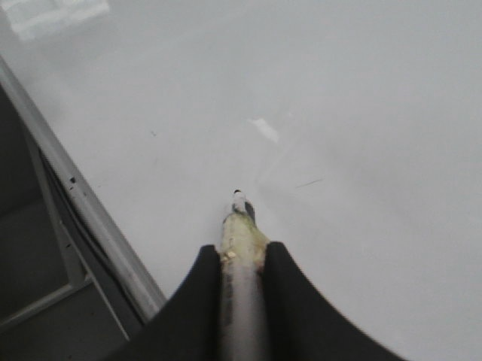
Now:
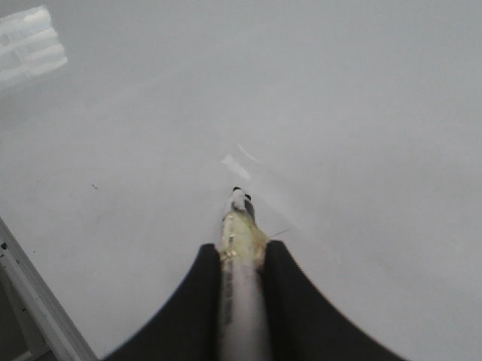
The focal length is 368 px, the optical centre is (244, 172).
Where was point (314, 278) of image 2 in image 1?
[338, 224]
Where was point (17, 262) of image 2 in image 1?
[84, 194]
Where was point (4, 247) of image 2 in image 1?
[72, 181]
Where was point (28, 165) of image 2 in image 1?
[94, 113]
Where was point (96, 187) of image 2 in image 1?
[153, 136]
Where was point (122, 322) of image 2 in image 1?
[172, 248]
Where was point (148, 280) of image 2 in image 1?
[196, 217]
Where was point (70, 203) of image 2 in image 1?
[131, 148]
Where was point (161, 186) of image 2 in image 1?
[210, 139]
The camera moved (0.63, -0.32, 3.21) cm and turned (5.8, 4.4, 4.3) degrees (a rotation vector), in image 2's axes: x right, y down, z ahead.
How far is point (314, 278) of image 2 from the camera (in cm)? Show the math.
Match in image 1: (338, 224)
Lens distortion: small
With the camera's turn undone = (338, 224) rotated by (-5.8, -4.4, -4.3) degrees = (315, 255)
Parallax in y = 255 - 278 = -23 px
Pixels from centre = 255 - 172 = 83 px
Depth = (focal length · move down - pixels from centre · move ahead) / parallax = (368 · (-0.32) - 83 · 3.21) / (-23) = (-117.76 - 266.43) / (-23) = -384.19 / (-23) = 16.7 cm
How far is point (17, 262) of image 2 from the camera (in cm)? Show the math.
Match in image 1: (84, 194)
Lens distortion: small
With the camera's turn undone = (84, 194) rotated by (-5.8, -4.4, -4.3) degrees = (50, 247)
Parallax in x = 50 - 17 = 33 px
Pixels from centre = 50 - 244 = -194 px
Depth = (focal length · move right - pixels from centre · move ahead) / parallax = (368 · 0.63 - (-194) · 3.21) / 33 = (231.84 - (-622.74)) / 33 = 854.58 / 33 = 25.9 cm
